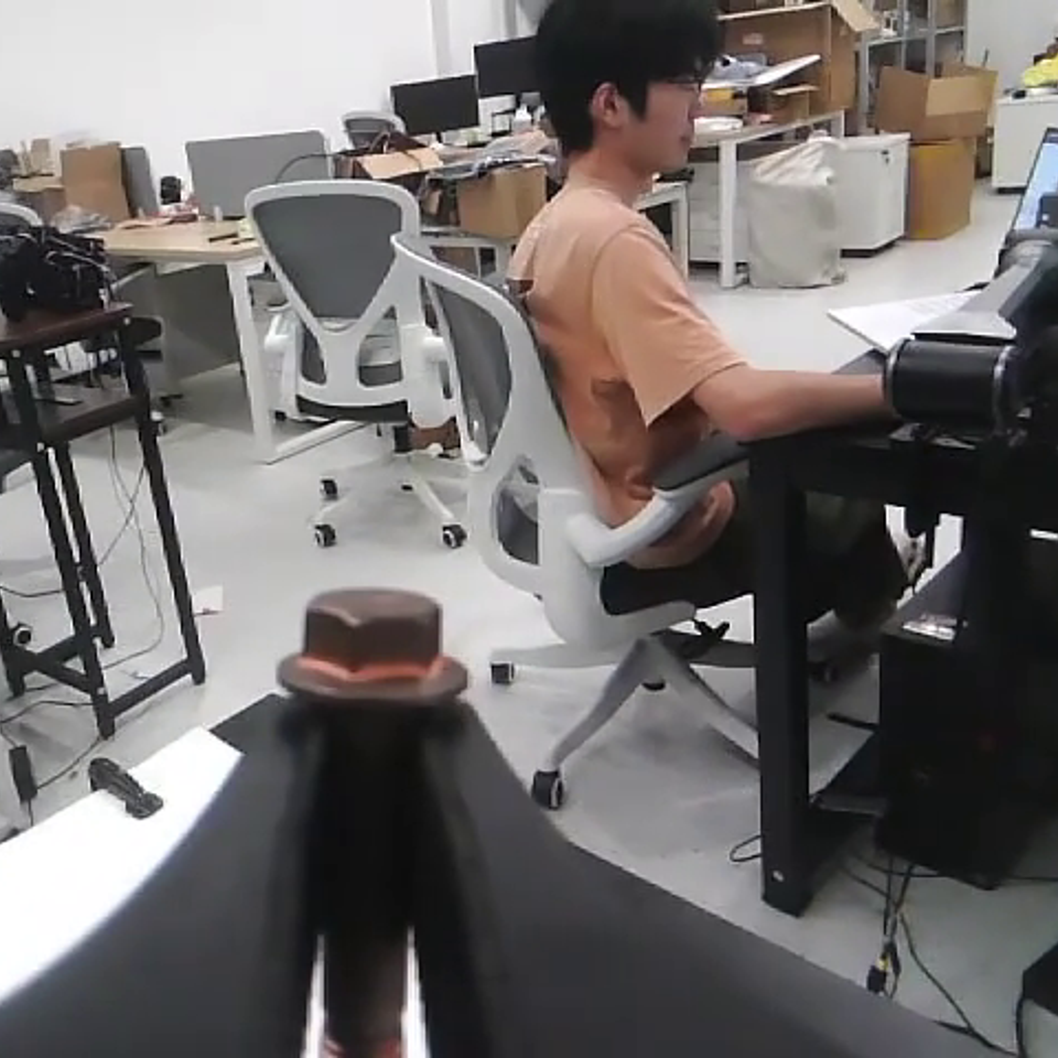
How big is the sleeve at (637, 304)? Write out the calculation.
Actual size: about 21.4 cm
Edges: (602, 251), (693, 389)
Apparent size = sqrt((693 - 602)^2 + (389 - 251)^2) = 165 px
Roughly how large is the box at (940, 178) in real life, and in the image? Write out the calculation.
Actual size: about 47.3 cm
Edges: (939, 237), (942, 143)
Apparent size = sqrt((942 - 939)^2 + (237 - 143)^2) = 94 px
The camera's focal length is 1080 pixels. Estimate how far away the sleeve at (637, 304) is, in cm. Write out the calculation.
Depth = focal length * actual size / apparent size = 1080 * 21.4 / 165 = 140.1 cm
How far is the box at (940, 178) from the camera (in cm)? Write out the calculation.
Depth = focal length * actual size / apparent size = 1080 * 47.3 / 94 = 543.4 cm
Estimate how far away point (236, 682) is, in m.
2.41
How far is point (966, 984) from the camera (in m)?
1.39
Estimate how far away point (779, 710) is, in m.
1.46
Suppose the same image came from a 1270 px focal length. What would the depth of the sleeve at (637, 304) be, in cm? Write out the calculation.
Depth = focal length * actual size / apparent size = 1270 * 21.4 / 165 = 164.7 cm
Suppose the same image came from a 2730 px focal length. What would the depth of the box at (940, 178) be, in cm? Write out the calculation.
Depth = focal length * actual size / apparent size = 2730 * 47.3 / 94 = 1373.7 cm
